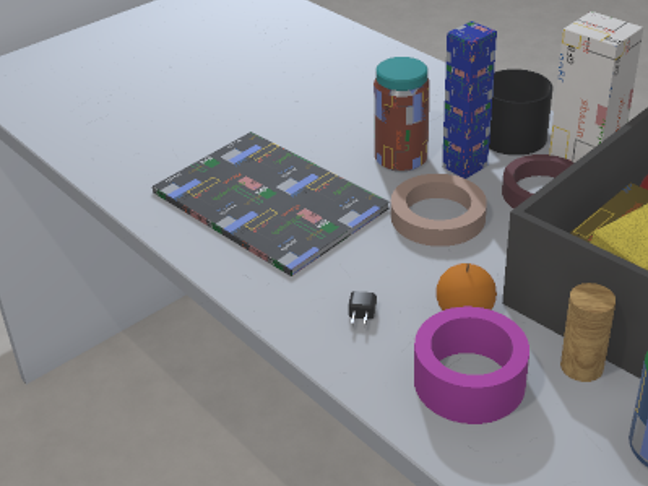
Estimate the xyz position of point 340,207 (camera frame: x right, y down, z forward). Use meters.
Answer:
(0.019, -0.043, 1.164)

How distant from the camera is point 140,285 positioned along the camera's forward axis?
195.9cm

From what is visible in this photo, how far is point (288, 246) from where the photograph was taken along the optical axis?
1.110 meters

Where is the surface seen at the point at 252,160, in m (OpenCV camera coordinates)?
(-0.091, -0.106, 1.251)

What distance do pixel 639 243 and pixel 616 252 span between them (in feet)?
0.088

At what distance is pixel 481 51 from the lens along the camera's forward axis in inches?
44.02

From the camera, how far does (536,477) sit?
862mm

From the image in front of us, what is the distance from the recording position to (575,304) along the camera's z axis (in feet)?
2.953

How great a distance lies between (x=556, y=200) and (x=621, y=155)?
0.130m

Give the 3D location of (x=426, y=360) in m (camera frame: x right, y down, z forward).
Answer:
(0.094, 0.107, 0.910)

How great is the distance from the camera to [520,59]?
281.3cm

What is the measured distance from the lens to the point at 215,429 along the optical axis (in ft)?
5.814

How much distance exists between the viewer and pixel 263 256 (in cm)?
110.4

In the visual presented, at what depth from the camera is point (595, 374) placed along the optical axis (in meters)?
0.941
